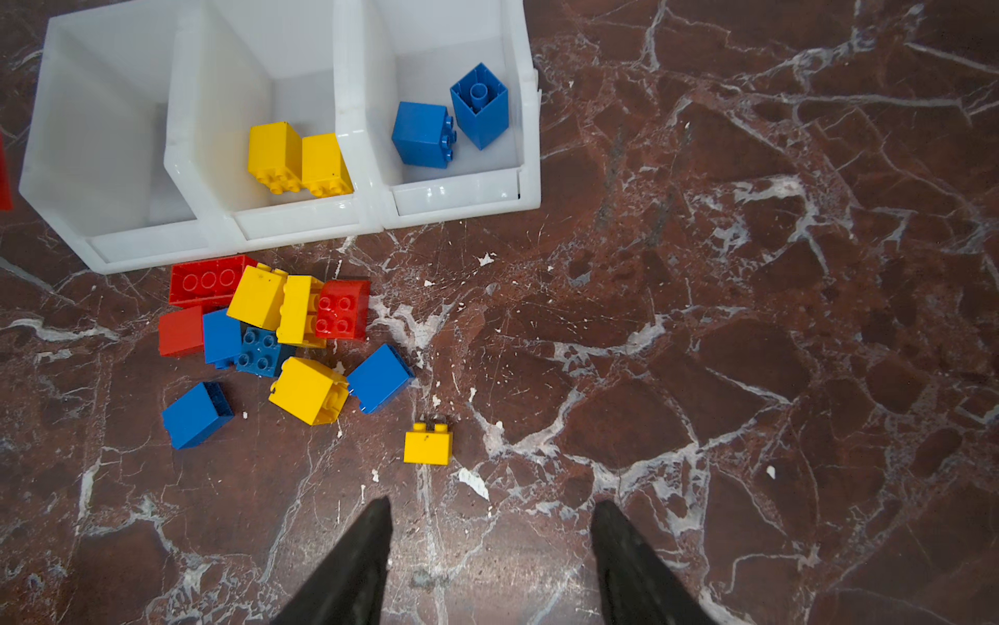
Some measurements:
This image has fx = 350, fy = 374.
If the hand sits mid-frame, which side of it, right or left, has more room to spare because of the small yellow lego at (310,391)? -> Right
After mirroring the image left-to-right, which would appear higher, the blue brick at (383,374) or the blue lego at (424,135)? -> The blue lego
Where, right or left, would the small yellow lego at (310,391) be in a left-right mirrored copy of the picture? -> Right
